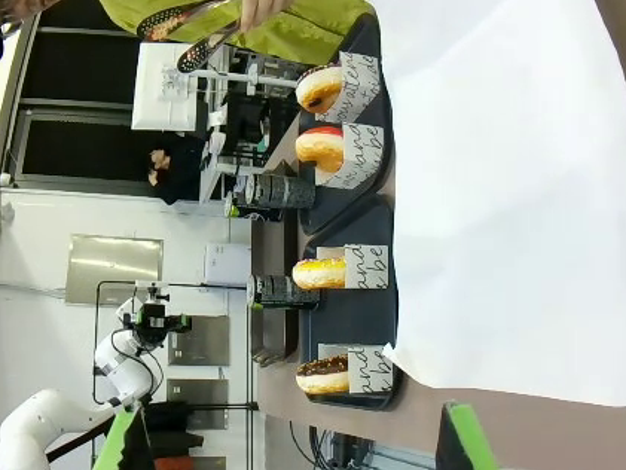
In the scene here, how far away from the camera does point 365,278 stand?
0.633 m

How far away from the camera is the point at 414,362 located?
1.590 feet

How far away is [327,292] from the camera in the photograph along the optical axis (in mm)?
795

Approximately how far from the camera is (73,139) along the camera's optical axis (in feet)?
13.313

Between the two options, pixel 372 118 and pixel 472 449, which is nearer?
pixel 472 449

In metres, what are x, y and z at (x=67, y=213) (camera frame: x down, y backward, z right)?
(-0.191, -3.965, -1.919)

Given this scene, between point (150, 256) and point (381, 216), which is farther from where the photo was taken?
point (150, 256)

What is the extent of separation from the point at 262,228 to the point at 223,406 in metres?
3.322

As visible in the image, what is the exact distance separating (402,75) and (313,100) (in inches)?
6.97

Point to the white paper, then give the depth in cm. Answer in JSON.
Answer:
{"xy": [519, 152], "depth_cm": 40.0}

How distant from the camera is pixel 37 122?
397.5cm

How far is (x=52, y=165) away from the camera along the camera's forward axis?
400.4 centimetres

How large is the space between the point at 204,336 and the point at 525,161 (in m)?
3.936

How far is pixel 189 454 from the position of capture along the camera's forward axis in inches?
154.45

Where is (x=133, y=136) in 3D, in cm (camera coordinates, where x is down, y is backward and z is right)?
(-81.8, -418.9, -144.5)

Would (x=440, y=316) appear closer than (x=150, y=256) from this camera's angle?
Yes

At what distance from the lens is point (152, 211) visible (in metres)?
4.157

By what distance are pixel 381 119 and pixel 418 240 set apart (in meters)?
0.225
